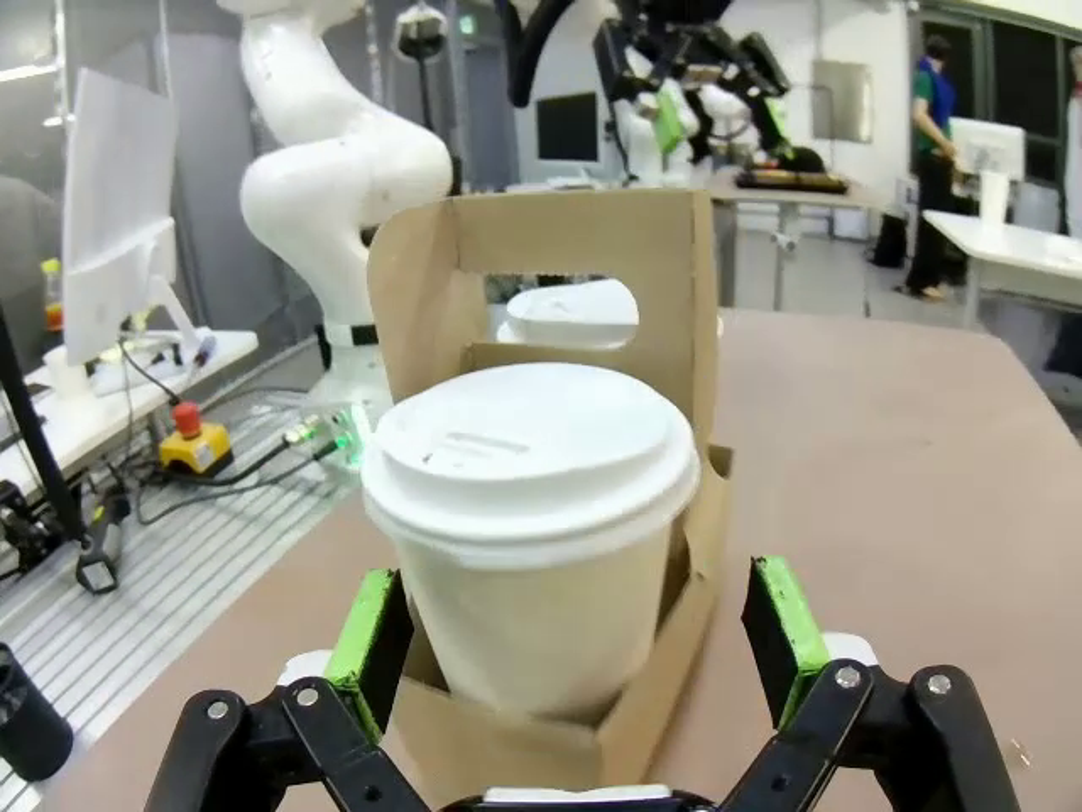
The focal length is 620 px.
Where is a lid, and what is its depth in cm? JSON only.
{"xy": [524, 464], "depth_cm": 13.6}
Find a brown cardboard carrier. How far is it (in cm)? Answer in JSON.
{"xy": [639, 237], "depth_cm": 17.1}
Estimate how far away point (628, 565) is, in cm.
14.7
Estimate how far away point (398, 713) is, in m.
0.201
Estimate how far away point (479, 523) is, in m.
0.132
